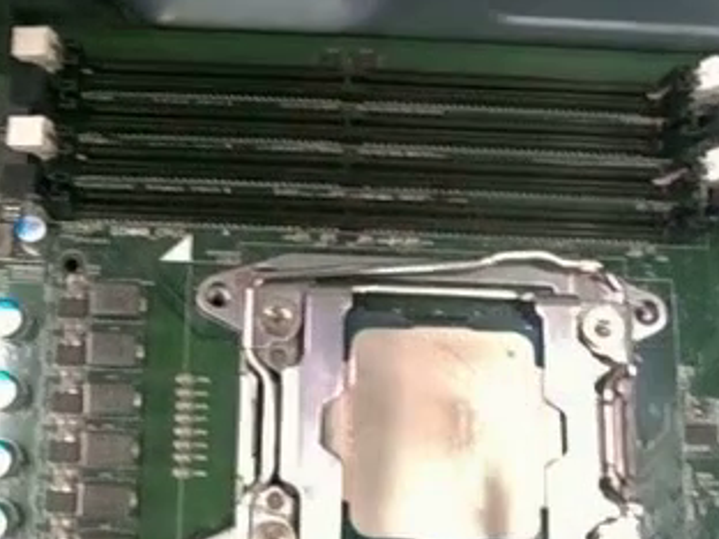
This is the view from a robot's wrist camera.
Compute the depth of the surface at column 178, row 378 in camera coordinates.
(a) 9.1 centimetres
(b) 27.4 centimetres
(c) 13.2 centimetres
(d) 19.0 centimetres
d
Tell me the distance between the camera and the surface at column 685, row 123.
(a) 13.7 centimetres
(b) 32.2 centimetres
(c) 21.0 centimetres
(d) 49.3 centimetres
c
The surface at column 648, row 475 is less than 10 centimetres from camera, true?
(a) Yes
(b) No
b
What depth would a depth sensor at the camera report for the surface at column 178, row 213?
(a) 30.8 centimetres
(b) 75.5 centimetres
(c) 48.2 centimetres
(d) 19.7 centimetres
d
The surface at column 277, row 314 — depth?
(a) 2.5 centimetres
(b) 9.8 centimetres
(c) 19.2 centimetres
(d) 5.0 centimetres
c
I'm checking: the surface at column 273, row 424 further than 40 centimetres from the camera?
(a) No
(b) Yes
a
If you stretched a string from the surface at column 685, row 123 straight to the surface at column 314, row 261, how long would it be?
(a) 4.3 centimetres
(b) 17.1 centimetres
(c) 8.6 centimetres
c
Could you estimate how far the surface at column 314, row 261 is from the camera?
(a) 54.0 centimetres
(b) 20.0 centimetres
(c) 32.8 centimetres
b
